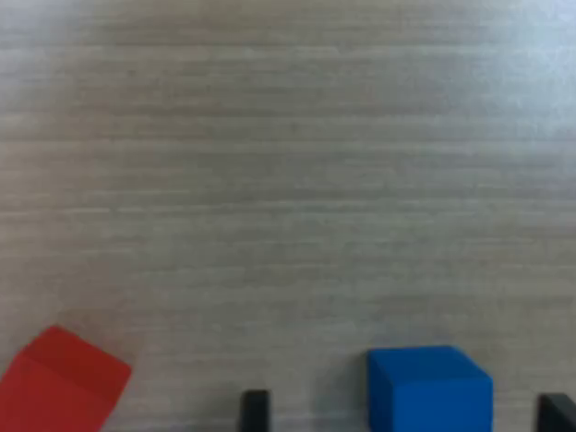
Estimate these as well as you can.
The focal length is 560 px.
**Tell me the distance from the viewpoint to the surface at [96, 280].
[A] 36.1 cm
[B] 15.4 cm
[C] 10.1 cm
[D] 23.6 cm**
B

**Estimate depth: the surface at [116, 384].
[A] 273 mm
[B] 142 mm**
B

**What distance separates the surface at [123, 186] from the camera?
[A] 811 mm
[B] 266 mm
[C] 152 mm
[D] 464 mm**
C

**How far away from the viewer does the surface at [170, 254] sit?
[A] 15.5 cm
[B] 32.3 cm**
A

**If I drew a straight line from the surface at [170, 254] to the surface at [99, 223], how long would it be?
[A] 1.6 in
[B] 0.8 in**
B

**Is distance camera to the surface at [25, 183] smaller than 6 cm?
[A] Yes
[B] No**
B

